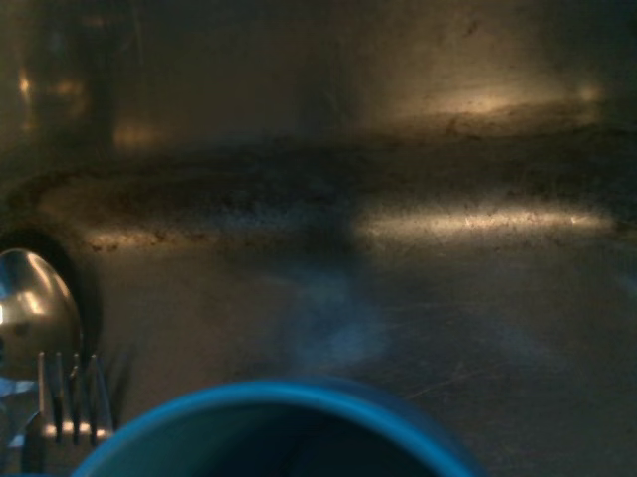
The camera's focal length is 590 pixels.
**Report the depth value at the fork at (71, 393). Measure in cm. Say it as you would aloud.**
Twenty-four centimetres

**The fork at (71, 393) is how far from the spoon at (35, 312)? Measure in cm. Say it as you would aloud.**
Four centimetres

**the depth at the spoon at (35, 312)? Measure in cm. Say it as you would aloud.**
Twenty-four centimetres

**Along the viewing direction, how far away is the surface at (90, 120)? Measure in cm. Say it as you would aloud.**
Twenty-six centimetres

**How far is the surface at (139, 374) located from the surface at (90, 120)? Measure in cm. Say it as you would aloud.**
Eleven centimetres

